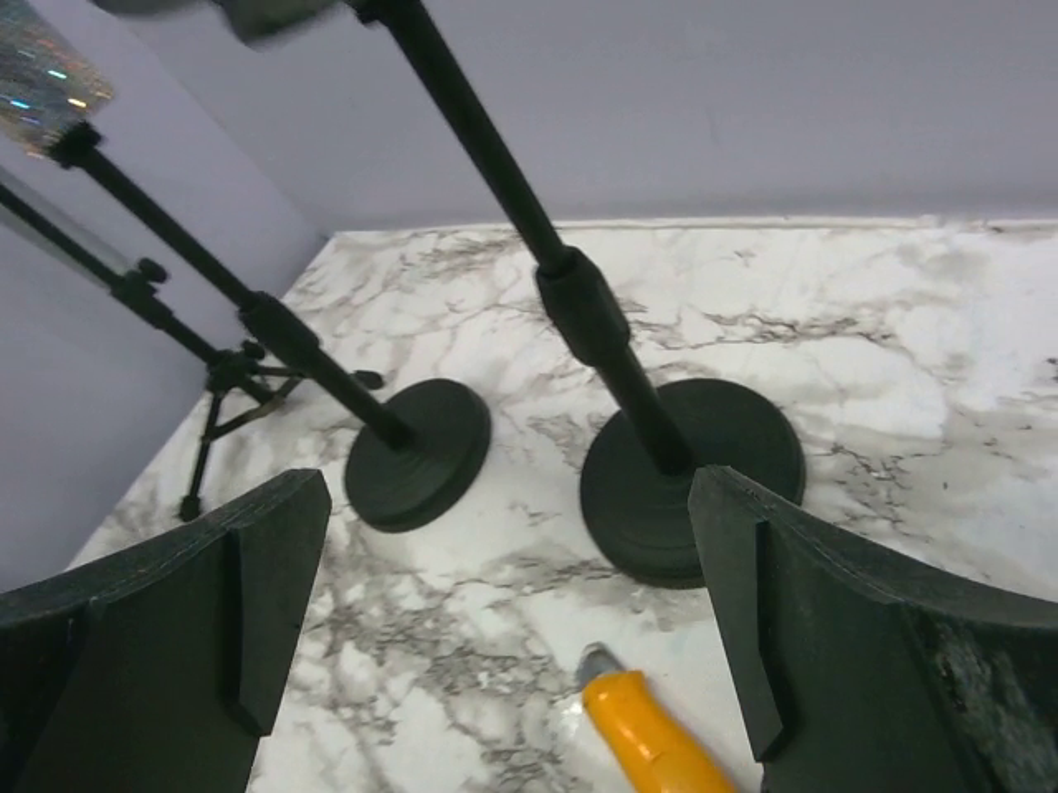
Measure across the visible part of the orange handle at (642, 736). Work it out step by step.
Physical size ≈ 2.7 cm
Edge pixels: (617, 758), (670, 713)
Size in the image = √((670 - 617)² + (758 - 713)²) = 70 px
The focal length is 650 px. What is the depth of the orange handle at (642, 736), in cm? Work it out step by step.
Distance from the camera = focal length × physical size / size in the image = 650 × 2.7 / 70 = 25.1 cm
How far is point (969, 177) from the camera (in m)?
0.323
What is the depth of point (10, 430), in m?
0.567
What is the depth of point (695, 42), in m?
0.339
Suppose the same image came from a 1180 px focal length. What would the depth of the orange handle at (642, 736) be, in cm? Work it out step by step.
Distance from the camera = focal length × physical size / size in the image = 1180 × 2.7 / 70 = 45.5 cm
